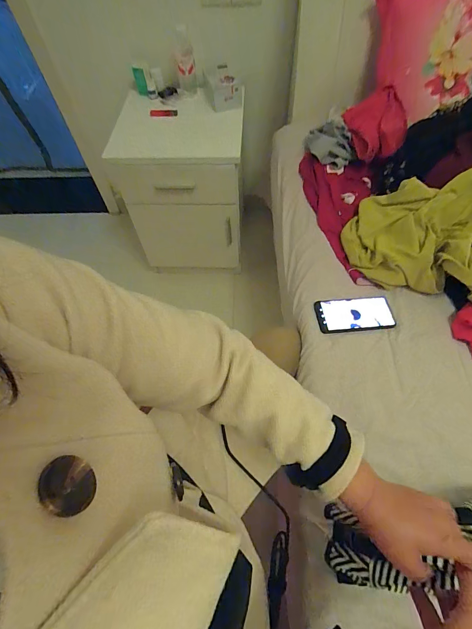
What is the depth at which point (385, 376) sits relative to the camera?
636 millimetres

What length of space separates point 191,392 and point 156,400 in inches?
1.36

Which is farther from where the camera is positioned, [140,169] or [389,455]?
[140,169]

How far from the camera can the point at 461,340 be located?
25.98 inches

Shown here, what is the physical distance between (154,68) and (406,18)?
2.367 feet

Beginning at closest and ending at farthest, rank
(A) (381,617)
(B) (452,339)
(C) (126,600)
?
(C) (126,600), (A) (381,617), (B) (452,339)

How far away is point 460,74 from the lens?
0.790 metres

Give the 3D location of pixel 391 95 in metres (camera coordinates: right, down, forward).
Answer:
(0.382, -0.540, 0.803)

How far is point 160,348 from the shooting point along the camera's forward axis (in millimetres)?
266

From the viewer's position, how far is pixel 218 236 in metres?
1.162

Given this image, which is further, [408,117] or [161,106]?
[161,106]

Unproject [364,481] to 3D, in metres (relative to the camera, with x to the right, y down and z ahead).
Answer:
(0.136, 0.177, 0.345)

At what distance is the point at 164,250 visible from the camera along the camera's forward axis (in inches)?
49.91

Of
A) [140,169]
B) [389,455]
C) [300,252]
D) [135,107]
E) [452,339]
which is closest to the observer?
[389,455]

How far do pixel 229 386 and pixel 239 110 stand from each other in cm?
90.5

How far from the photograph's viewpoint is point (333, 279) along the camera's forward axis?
0.733m

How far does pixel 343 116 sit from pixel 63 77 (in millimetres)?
969

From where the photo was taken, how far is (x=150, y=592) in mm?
166

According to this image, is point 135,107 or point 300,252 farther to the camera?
point 135,107

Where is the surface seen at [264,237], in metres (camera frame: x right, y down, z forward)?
(0.112, -0.299, 1.270)

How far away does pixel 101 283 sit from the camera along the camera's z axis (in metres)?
0.234

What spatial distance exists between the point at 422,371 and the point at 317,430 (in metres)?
0.424

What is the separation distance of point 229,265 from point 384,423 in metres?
0.867
